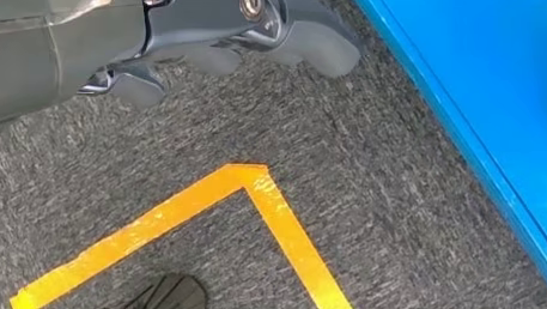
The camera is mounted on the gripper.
Of point x=260, y=220 and point x=492, y=5, the lower depth value goes to point x=492, y=5.
The direct distance between point x=76, y=266 and the orange tape square @ x=285, y=262 works out to 32.2cm.
Point x=220, y=119 and point x=309, y=276 sit about 26.6cm from each other.
Point x=150, y=194 sits 77.1cm from the camera.
